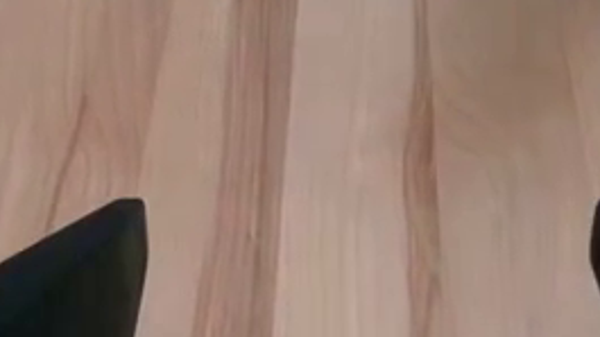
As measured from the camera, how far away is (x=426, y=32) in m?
0.254

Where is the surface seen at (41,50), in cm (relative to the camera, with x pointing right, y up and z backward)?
(-9.3, 4.3, -26.2)

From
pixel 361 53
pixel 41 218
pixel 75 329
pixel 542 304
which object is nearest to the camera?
pixel 75 329

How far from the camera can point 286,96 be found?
0.246 meters

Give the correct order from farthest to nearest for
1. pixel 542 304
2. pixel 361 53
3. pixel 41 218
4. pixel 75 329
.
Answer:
pixel 361 53
pixel 41 218
pixel 542 304
pixel 75 329

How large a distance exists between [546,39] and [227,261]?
13.1 cm

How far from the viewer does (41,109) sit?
250mm

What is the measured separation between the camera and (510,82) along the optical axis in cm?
24.2

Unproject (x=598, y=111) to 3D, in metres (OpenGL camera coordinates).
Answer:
(0.096, 0.018, -0.235)

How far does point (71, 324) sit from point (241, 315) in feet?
0.438

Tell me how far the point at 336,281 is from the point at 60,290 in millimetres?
143

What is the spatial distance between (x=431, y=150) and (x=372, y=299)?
0.052 metres

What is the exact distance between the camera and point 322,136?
0.237 metres

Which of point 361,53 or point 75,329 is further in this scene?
point 361,53

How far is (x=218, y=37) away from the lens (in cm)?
25.9

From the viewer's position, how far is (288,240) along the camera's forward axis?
222 mm

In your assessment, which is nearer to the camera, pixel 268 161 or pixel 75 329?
pixel 75 329

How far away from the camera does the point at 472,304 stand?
209 mm

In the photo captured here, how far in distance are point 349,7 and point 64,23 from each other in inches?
4.15

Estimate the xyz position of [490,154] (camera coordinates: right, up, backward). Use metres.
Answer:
(0.059, 0.005, -0.230)

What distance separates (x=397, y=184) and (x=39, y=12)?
149mm

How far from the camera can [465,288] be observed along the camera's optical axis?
0.694 feet

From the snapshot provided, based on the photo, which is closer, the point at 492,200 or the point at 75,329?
the point at 75,329
